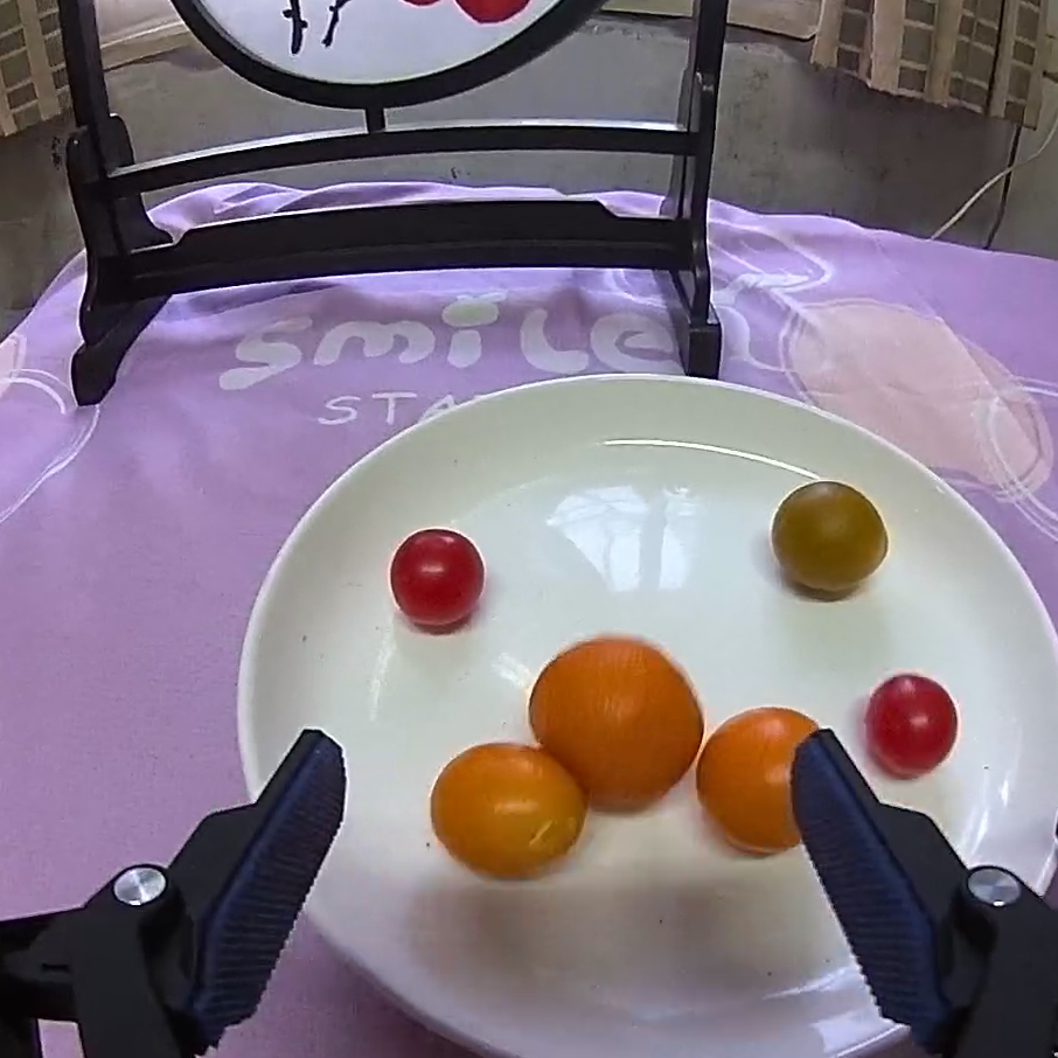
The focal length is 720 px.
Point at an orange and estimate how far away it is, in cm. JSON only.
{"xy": [618, 722], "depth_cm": 17.0}
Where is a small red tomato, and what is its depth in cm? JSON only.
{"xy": [436, 578], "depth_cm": 22.0}
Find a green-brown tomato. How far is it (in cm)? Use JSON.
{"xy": [826, 535], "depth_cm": 22.9}
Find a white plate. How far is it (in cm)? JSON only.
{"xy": [732, 958], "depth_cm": 16.1}
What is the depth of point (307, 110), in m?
0.809
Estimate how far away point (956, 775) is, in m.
0.194
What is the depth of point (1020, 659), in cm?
20.4
